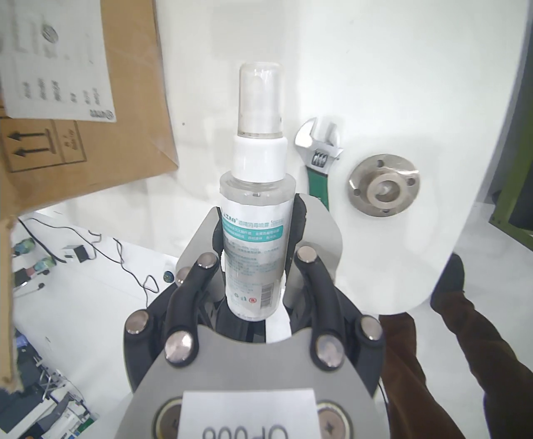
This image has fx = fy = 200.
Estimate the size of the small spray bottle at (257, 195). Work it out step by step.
True size ≈ 13.8 cm
Edge pixels: (257, 62), (257, 320)
Apparent size = 320 - 62 = 258 px
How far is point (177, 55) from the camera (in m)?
0.197
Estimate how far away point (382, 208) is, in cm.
16.2
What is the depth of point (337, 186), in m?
0.190
